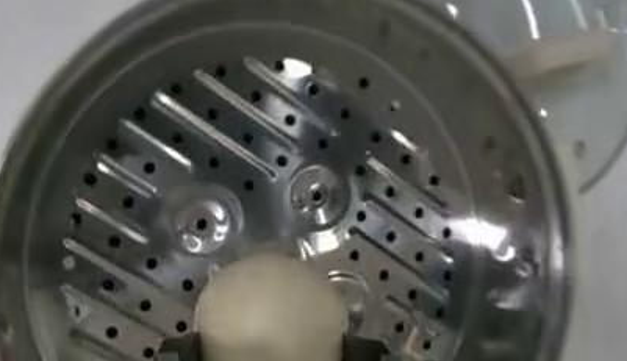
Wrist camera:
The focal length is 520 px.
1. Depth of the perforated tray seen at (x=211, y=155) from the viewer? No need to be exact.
297mm
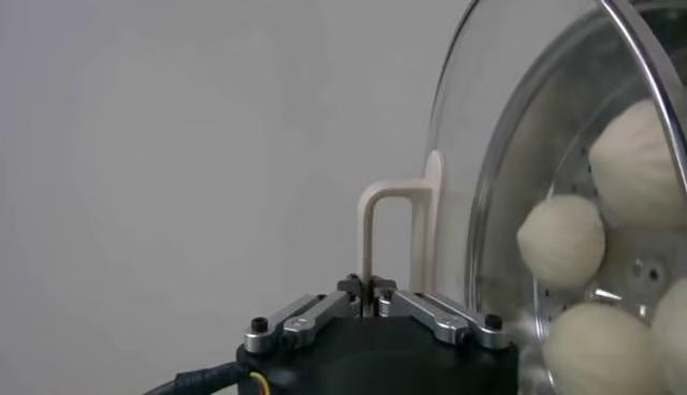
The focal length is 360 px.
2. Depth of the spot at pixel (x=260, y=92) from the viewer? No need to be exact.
537mm
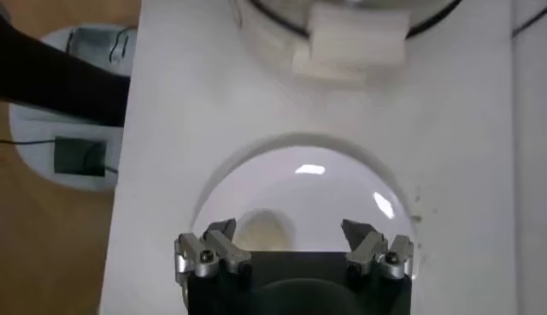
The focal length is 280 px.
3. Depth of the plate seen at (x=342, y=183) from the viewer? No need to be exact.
404mm
